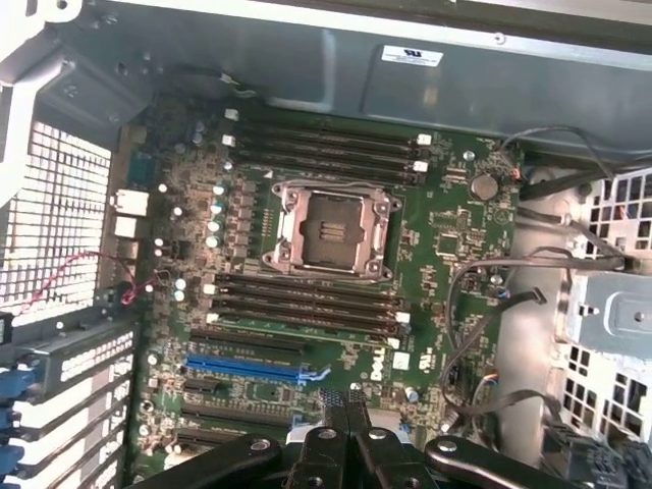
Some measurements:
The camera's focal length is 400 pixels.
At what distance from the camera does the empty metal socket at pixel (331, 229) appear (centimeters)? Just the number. 31.8
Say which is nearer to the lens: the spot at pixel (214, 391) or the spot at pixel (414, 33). spot at pixel (414, 33)
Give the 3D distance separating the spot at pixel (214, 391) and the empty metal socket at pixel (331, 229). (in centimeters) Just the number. 15.9
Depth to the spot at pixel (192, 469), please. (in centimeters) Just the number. 8.9
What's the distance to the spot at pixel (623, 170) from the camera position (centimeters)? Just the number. 29.8
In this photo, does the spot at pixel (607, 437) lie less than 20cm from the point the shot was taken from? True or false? False
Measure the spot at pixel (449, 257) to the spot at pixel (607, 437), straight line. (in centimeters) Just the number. 16.3
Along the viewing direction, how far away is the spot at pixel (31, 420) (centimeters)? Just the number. 21.6
